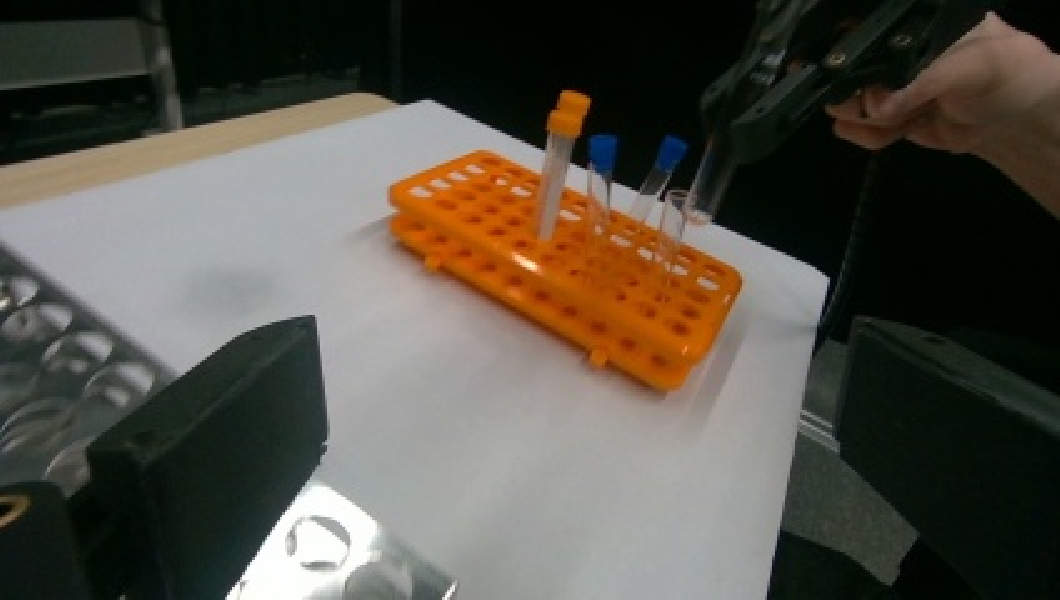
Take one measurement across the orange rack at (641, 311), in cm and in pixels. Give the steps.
Real size ≈ 24.3 cm
Edges: (396, 183), (714, 342)
Size in pixels = √((714 − 396)² + (342 − 183)²) = 356 px
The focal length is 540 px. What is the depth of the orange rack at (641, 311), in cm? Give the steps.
Depth = focal length × real size / size in pixels = 540 × 24.3 / 356 = 36.9 cm
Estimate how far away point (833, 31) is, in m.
0.25
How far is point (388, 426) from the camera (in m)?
0.28
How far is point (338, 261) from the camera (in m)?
0.38
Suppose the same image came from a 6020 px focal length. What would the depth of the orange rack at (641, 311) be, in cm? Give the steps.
Depth = focal length × real size / size in pixels = 6020 × 24.3 / 356 = 410.9 cm
